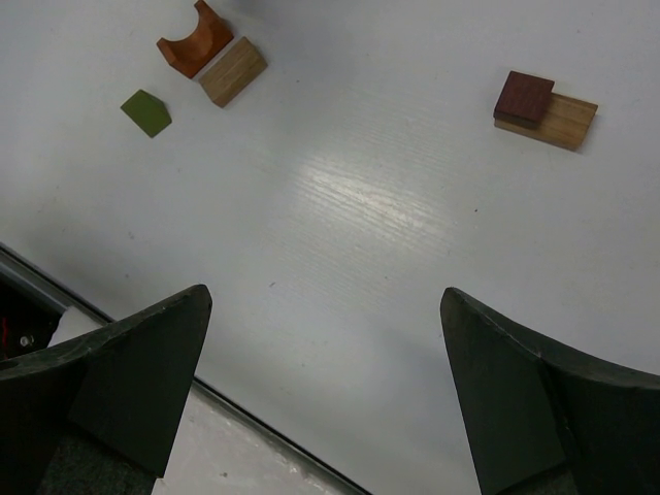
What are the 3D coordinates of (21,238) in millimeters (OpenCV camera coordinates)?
(-356, -6, 448)

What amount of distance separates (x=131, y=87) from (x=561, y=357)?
460 millimetres

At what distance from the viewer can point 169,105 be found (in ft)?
1.30

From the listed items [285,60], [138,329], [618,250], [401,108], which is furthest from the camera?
[285,60]

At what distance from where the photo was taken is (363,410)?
32.0 cm

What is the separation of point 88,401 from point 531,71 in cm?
33.1

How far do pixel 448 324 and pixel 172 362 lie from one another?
0.292ft

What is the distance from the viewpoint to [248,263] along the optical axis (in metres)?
0.36

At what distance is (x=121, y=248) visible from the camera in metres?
0.40

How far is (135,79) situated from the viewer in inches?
16.22

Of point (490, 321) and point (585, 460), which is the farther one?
point (490, 321)

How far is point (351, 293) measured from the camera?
1.078ft

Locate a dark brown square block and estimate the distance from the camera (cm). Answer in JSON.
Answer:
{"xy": [525, 98], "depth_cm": 27.1}

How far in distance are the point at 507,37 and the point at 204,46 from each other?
0.26 m

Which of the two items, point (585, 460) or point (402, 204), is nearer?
point (585, 460)

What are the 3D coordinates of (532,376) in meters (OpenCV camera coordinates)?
(0.038, 0.026, 0.078)

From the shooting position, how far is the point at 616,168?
0.906 ft

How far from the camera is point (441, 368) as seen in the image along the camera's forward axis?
0.995 feet

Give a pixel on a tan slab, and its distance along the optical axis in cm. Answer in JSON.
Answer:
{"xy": [569, 124], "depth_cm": 27.4}
